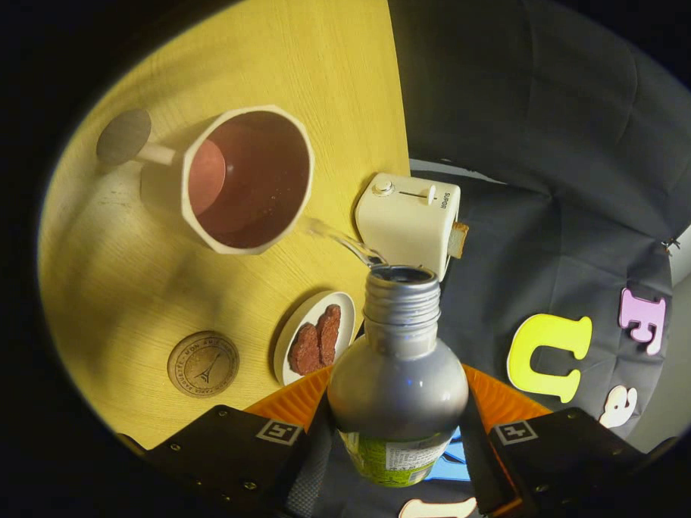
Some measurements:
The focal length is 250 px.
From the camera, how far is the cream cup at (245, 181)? around 0.176 m
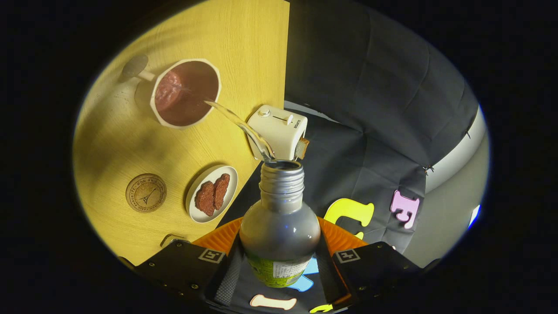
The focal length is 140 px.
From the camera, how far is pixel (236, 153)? around 0.448 m
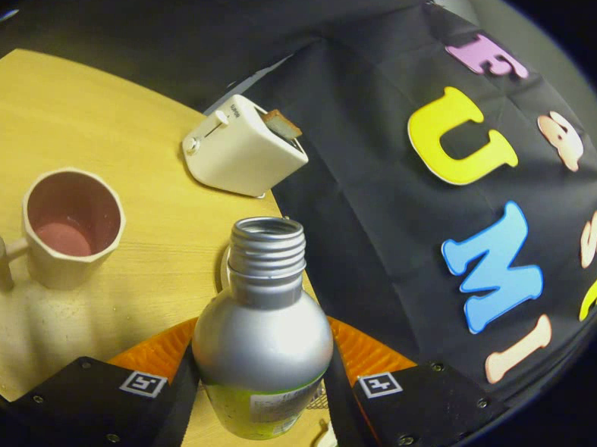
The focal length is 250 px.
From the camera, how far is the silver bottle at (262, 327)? around 0.087 m
